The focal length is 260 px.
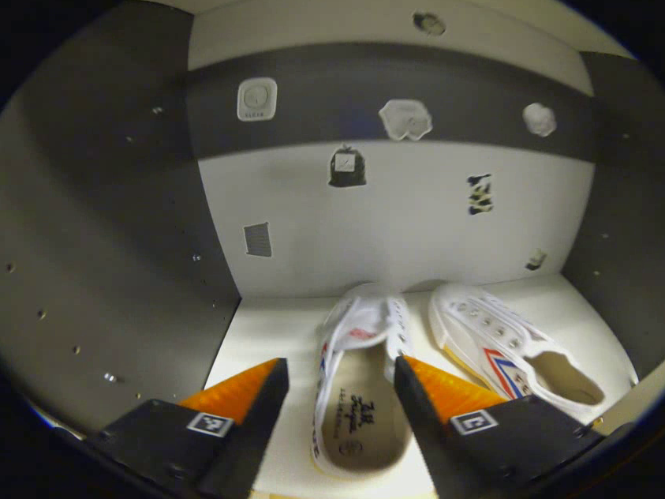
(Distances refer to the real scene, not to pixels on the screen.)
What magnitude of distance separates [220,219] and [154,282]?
0.352 feet

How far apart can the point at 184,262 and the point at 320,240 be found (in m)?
0.134

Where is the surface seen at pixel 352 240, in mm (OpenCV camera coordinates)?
(19, -10, 247)

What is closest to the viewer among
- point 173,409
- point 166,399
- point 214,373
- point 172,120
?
point 173,409

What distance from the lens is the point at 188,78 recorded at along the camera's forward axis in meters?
0.153

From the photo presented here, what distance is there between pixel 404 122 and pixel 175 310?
0.263 meters

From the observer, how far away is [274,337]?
0.256 m

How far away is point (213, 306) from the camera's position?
9.58 inches

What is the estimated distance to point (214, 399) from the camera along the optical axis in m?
0.091

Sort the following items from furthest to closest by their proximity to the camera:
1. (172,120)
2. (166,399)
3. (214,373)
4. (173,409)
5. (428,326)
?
(428,326) → (214,373) → (172,120) → (166,399) → (173,409)

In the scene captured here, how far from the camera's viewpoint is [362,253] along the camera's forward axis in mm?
255

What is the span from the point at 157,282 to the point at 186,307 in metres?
0.047

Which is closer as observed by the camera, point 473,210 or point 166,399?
point 166,399

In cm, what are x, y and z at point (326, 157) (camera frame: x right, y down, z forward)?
(-0.6, -8.9, 20.2)

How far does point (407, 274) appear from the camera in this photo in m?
0.269

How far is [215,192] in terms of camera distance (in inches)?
8.75

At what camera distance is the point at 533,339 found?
0.456 ft

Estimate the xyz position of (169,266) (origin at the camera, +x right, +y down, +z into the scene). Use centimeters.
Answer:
(-13.5, 1.6, 17.6)

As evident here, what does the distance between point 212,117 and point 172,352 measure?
0.233m

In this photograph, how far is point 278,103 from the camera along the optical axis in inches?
6.87

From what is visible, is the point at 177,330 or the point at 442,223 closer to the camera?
the point at 177,330

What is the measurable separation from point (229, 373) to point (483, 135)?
0.359m
